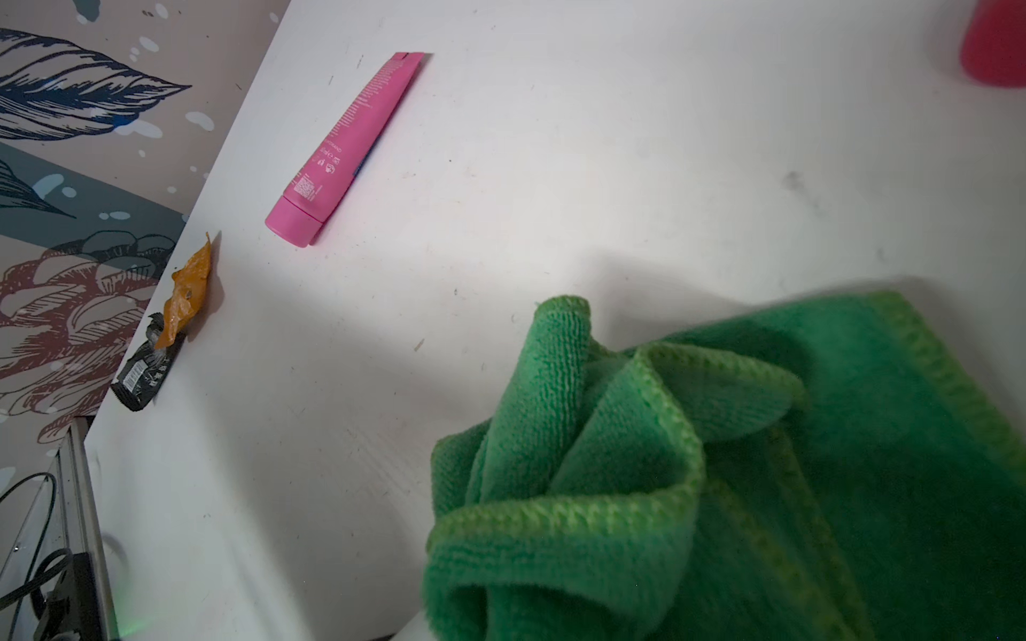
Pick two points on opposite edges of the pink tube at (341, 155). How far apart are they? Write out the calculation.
Physical span ≈ 13.7 cm
Edges: (282, 237), (417, 52)
Span in pixels = √((417 − 282)² + (237 − 52)²) = 229 px
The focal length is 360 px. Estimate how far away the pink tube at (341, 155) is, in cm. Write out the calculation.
Depth = focal length × physical span ÷ span in pixels = 360 × 13.7 ÷ 229 = 21.5 cm
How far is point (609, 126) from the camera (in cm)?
12.7
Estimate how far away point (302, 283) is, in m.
0.23
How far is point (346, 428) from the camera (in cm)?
17.7
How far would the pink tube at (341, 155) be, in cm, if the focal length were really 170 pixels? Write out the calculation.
Depth = focal length × physical span ÷ span in pixels = 170 × 13.7 ÷ 229 = 10.2 cm
